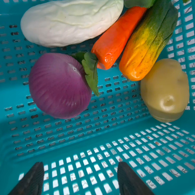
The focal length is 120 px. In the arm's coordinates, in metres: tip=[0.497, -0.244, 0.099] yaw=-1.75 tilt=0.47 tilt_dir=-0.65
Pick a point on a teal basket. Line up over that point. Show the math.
Teal basket: pixel (161, 161)
Going straight down, the gripper lands at: (65, 132)
Gap right in the picture ~ 0.107 m
Gap up in the picture ~ -0.021 m
Picture right, in the arm's axes = (cos(yaw), sin(yaw)) = (cos(-1.75), sin(-1.75)) = (-0.178, -0.984)
Picture up, in the arm's axes = (-sin(yaw), cos(yaw)) = (0.984, -0.178)
Move = gap right * picture right + gap up * picture up = 0.107 * (-0.178, -0.984) + (-0.021) * (0.984, -0.178) = (-0.040, -0.102) m
Target = tip + move = (0.497, -0.244) + (-0.040, -0.102) = (0.457, -0.346) m
Length of the move = sqrt((-0.040)**2 + (-0.102)**2) = 0.110 m
Lined up to begin with (within 0.02 m)? 0.110 >= 0.02, so no
